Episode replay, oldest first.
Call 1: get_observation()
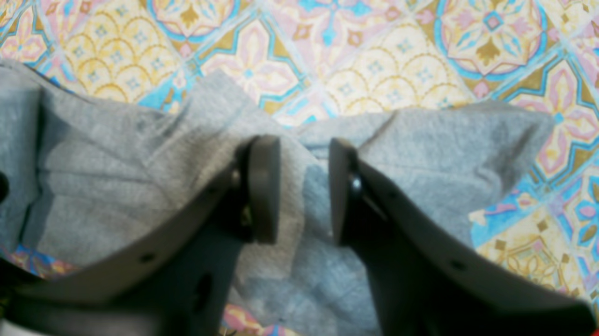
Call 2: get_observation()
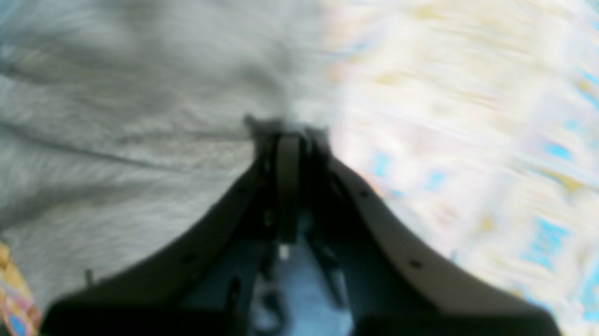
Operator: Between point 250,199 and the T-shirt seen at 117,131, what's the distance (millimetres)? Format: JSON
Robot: {"estimate_mm": 96}
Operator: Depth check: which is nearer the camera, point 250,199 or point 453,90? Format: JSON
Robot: {"estimate": "point 250,199"}
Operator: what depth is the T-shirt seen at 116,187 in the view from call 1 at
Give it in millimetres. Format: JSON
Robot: {"estimate_mm": 209}
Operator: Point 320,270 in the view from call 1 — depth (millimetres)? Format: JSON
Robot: {"estimate_mm": 186}
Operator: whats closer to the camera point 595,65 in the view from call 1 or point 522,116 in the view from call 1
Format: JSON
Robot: {"estimate": "point 522,116 in the view from call 1"}
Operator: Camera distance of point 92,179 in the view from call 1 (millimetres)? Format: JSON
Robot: {"estimate_mm": 211}
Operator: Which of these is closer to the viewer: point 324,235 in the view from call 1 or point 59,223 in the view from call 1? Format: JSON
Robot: {"estimate": "point 324,235 in the view from call 1"}
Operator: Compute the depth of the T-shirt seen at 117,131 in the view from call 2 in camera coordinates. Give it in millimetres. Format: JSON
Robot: {"estimate_mm": 130}
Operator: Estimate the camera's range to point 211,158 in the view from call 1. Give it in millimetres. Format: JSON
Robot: {"estimate_mm": 195}
